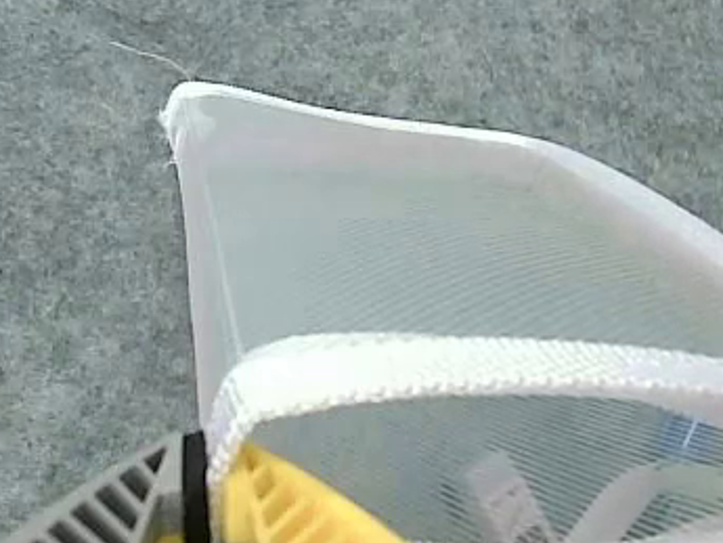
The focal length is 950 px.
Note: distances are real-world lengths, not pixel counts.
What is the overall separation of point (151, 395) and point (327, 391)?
160 mm

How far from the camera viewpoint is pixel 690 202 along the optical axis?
339mm

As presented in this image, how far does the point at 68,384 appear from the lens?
0.899ft

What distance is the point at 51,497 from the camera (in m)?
0.27

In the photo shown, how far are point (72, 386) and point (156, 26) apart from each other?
11.9 cm

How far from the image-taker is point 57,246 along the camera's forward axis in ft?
0.92

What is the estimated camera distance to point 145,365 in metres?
0.28

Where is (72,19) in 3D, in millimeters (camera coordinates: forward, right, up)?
(297, -91, 80)

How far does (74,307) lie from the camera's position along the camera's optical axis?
279 mm

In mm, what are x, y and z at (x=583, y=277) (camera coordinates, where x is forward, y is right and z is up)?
(212, 47, -2)

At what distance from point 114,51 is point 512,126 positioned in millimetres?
133

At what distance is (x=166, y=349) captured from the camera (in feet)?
0.93

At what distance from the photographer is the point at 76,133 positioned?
290mm

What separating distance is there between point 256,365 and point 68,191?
172 millimetres

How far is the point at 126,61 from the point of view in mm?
299

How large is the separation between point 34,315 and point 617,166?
0.20 meters

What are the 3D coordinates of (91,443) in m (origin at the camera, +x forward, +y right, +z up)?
(0.272, -0.079, -0.051)

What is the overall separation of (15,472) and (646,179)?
0.23m
